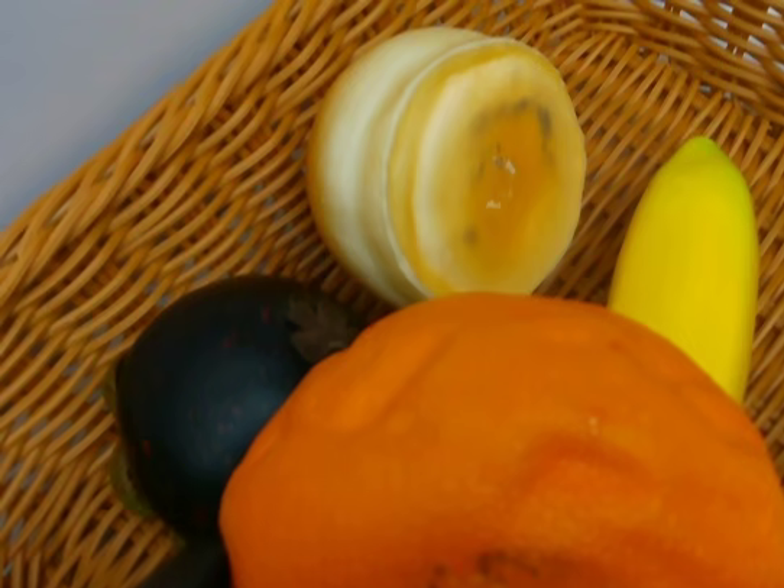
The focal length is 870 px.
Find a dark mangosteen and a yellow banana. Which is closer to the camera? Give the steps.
Dark mangosteen: at (203, 393), depth ≈ 16.6 cm
Yellow banana: at (686, 259), depth ≈ 19.9 cm
Depths: 16.6 < 19.9
Closer to the camera: dark mangosteen
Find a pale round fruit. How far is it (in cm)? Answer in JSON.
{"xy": [449, 161], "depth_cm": 18.6}
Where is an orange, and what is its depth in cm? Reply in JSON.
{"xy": [506, 491], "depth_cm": 8.9}
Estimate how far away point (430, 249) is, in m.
0.19
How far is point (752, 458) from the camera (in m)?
0.10
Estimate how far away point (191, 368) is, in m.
0.17
